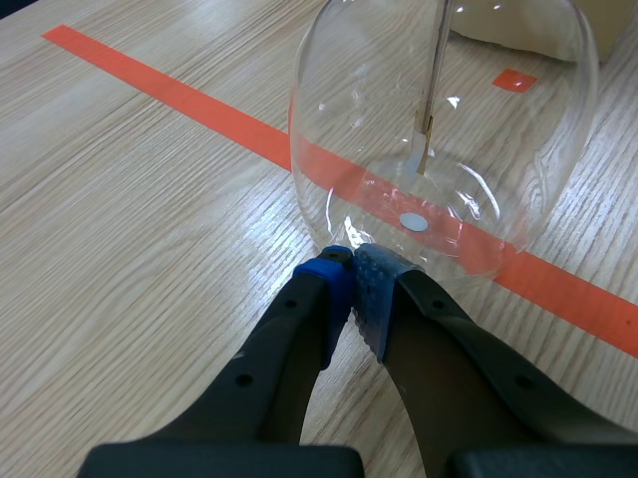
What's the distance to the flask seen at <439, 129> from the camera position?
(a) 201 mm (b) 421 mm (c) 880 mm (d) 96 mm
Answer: a
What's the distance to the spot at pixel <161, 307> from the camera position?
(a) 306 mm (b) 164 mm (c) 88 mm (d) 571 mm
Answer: b
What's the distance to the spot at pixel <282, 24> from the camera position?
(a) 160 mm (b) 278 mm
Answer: b
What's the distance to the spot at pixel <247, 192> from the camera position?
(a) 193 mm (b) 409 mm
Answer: a
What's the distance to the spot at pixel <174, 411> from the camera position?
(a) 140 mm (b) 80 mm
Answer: a
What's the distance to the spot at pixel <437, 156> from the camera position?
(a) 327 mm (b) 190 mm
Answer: b
